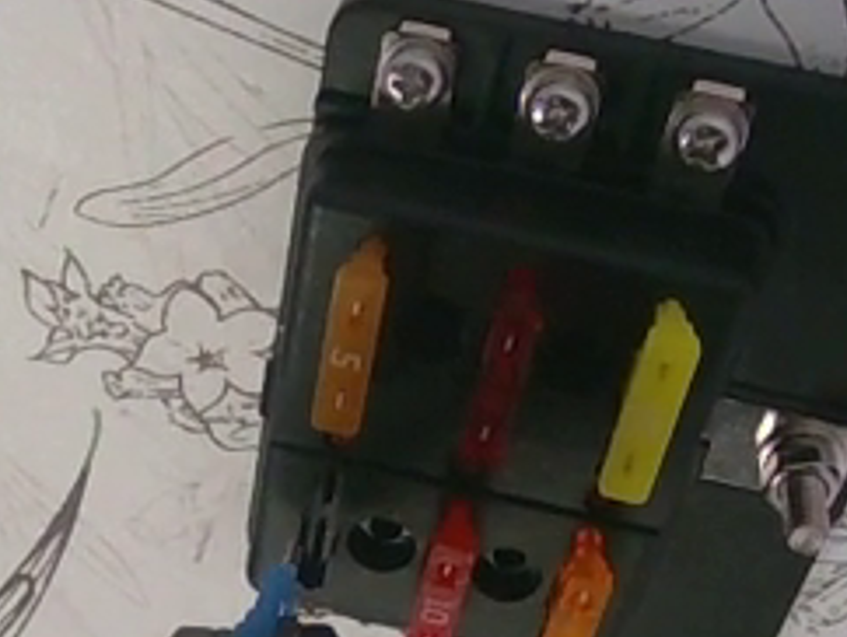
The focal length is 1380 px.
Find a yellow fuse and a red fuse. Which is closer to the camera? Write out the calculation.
Yellow fuse: at (663, 372), depth ~ 13.3 cm
Red fuse: at (446, 575), depth ~ 15.5 cm
Compare the depths: 13.3 < 15.5
Closer to the camera: yellow fuse
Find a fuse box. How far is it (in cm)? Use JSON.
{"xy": [617, 285], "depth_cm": 13.7}
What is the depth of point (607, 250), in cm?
13.6
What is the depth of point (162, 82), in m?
0.16
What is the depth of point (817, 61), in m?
0.14
